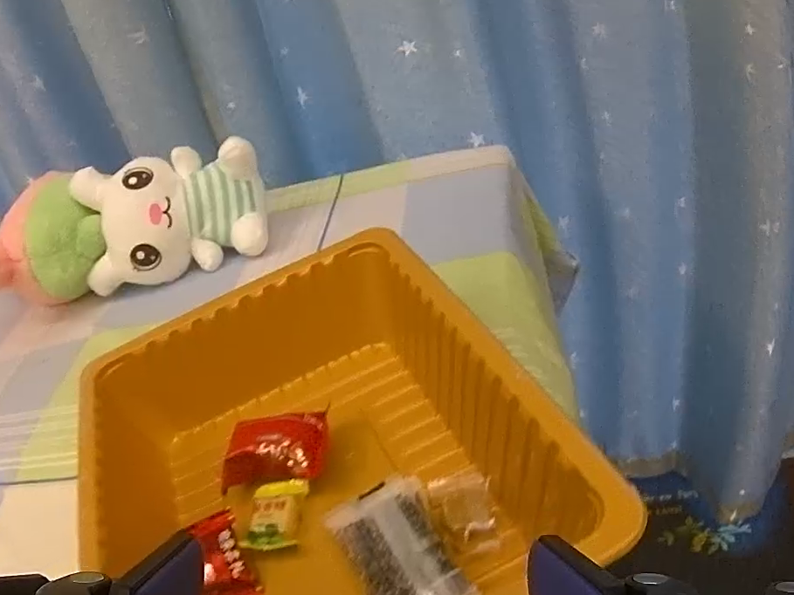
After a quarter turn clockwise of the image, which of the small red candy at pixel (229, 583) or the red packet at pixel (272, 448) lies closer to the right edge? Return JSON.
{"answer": "the red packet"}
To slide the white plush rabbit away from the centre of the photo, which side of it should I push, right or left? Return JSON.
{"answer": "right"}
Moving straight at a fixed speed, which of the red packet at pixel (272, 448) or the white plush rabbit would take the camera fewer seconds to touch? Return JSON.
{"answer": "the red packet"}
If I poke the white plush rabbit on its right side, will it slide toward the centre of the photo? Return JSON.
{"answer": "no"}
